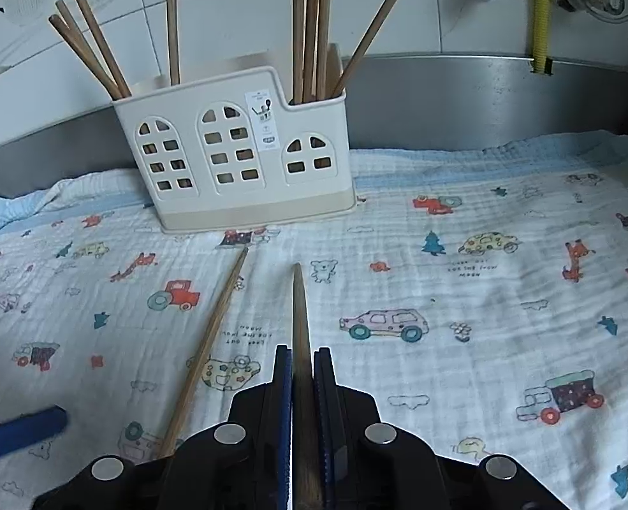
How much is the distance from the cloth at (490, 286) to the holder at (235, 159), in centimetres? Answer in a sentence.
The vector from the cloth at (490, 286) to the holder at (235, 159) has a length of 22.1 cm.
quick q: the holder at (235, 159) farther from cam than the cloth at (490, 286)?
Yes.
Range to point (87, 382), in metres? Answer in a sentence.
Relative to the camera, point (87, 382) sits at a depth of 0.231 m.
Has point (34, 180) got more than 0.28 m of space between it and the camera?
Yes.
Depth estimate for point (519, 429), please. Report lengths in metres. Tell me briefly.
Point (519, 429) appears at a camera distance of 0.171 m.
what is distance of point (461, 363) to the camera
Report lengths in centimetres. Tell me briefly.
From the lens, point (461, 363) is about 21.2 cm away.
